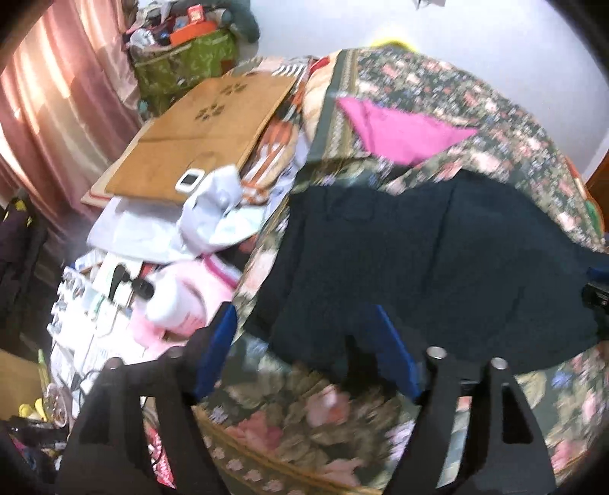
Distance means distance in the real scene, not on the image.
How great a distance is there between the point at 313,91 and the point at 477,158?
390 mm

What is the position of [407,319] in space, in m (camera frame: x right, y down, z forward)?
(0.081, 0.058, 0.166)

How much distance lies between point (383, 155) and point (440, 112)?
321 mm

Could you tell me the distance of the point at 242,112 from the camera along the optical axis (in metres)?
0.454

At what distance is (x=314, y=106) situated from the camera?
1.386 feet

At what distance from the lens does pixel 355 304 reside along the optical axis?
0.588 feet

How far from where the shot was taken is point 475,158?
0.283 metres

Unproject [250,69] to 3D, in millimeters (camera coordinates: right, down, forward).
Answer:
(-205, -659, 674)

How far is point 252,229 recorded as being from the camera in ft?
1.130

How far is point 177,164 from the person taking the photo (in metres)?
0.376

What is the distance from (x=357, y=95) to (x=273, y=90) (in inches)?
9.15

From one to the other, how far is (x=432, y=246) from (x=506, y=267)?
0.273ft

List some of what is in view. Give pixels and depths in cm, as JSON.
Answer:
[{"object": "floral bedspread", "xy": [476, 114], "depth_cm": 44.0}, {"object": "wooden lap desk", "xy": [202, 130], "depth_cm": 42.6}]

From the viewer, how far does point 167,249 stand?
1.243 ft

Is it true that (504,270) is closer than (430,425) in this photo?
No

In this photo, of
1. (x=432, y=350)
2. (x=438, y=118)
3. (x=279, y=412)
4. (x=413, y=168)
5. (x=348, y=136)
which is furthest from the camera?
(x=438, y=118)

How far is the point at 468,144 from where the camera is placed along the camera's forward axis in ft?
1.011

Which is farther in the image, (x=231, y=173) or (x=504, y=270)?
(x=231, y=173)
